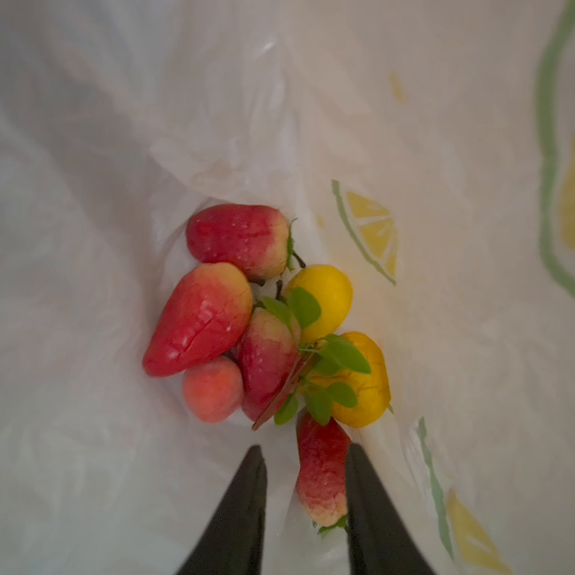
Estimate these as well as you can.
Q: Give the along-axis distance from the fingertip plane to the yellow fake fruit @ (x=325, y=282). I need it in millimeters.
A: About 146 mm.
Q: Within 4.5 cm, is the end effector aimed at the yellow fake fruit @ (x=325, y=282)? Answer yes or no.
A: yes
